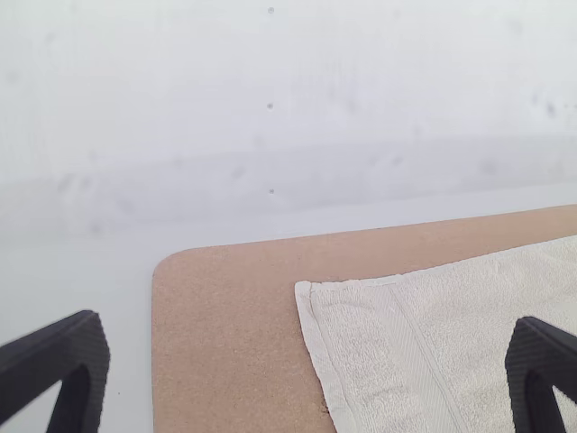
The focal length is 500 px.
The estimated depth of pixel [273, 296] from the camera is 41 centimeters.
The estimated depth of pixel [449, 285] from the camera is 42 centimeters.
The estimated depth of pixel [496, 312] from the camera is 40 centimeters.
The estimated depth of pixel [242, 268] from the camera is 44 centimeters.
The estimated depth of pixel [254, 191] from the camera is 80 centimeters.
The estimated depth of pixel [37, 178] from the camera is 69 centimeters.
